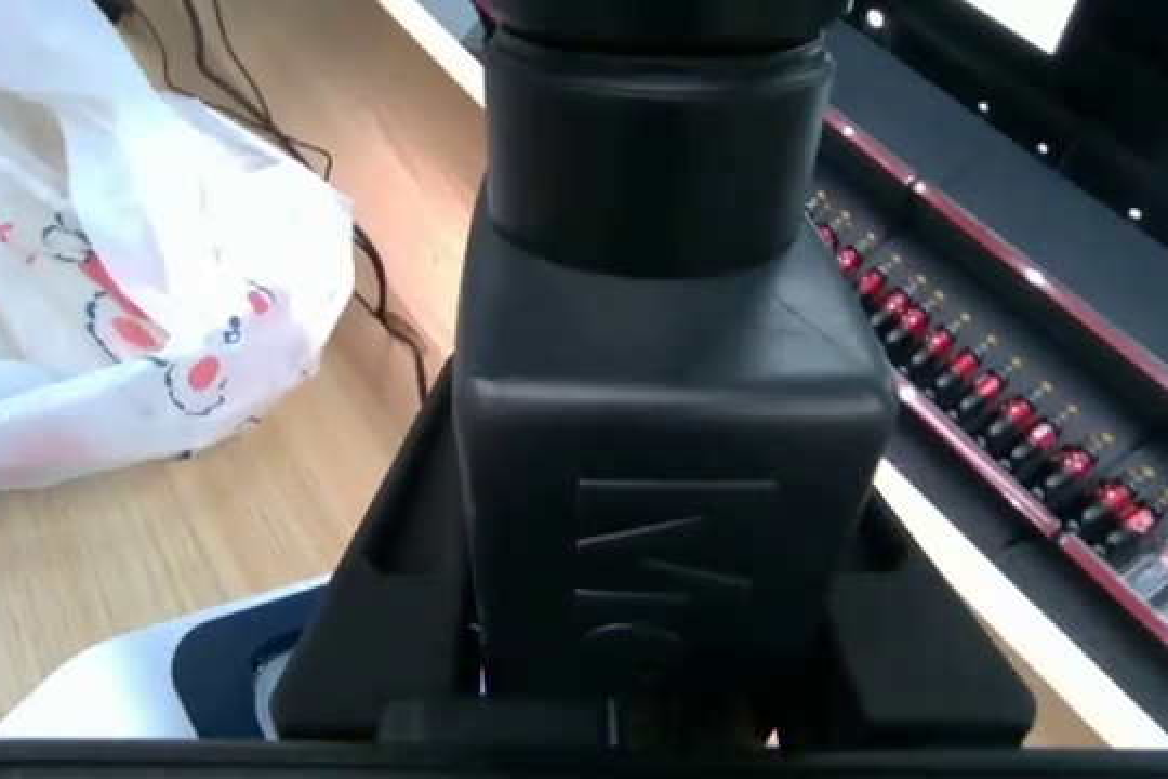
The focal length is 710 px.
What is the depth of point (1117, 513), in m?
1.657
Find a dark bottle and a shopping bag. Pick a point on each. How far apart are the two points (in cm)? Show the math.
Dark bottle: at (948, 386), depth ≈ 184.4 cm
Shopping bag: at (113, 245), depth ≈ 32.9 cm
Gap in the image plane ≈ 122.3 cm
Depth gap = 184.4 − 32.9 = 151.5 cm
Total distance = √(gap in the image plane² + depth gap²) = √(122.3² + 151.5²) = 194.7 cm
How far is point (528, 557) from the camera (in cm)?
6.5
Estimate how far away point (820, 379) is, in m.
0.057
